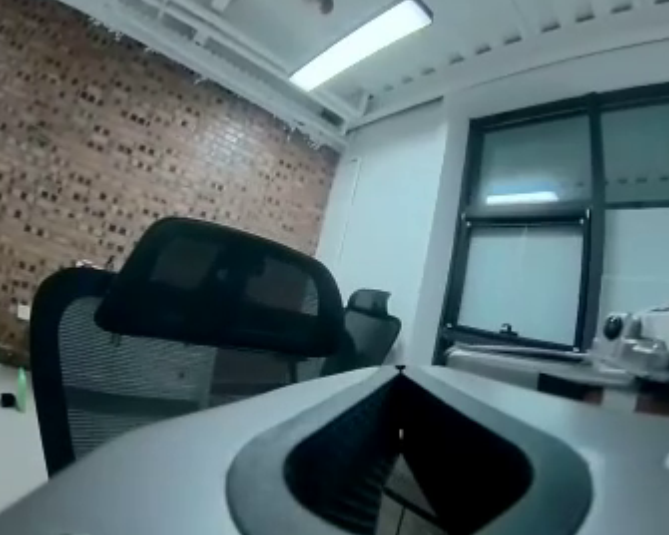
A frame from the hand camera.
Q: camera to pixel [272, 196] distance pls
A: 2.68 m
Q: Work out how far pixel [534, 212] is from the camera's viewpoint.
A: 1.59 m
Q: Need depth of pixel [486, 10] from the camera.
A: 1.29 m
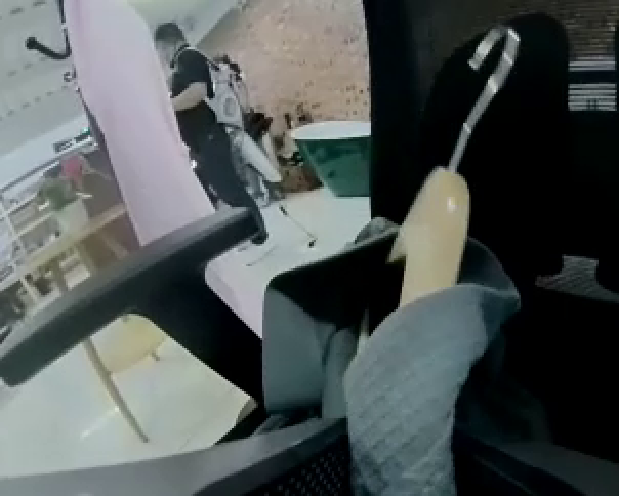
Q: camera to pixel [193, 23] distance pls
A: 4.44 m
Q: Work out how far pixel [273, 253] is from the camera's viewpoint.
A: 2.24 m
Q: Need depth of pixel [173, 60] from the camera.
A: 1.87 m
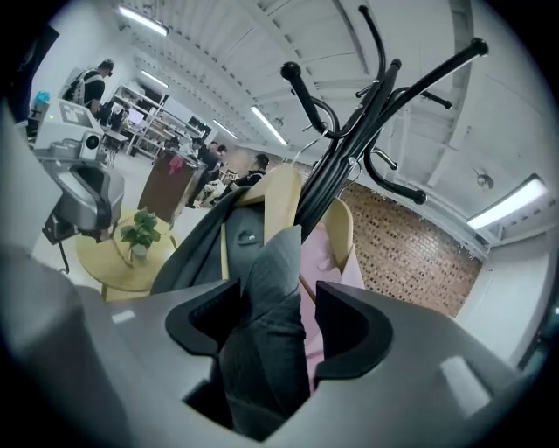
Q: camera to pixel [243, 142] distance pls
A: 5.11 m
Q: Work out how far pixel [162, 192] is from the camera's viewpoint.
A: 1.12 m
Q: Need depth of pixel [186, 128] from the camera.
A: 3.91 m
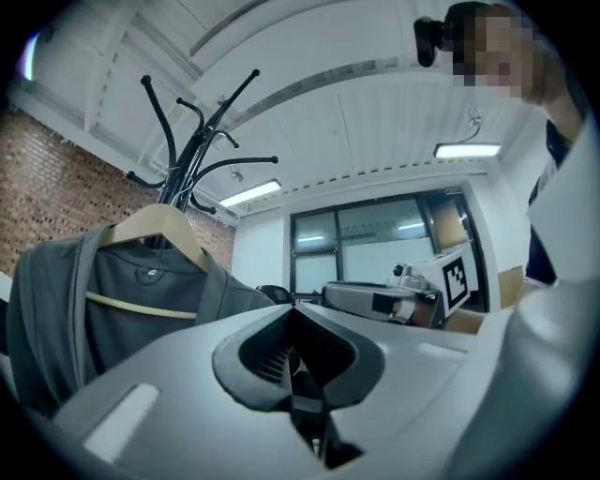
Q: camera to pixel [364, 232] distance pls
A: 2.41 m
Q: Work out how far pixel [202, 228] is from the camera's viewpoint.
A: 2.51 m
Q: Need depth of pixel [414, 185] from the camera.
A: 1.92 m
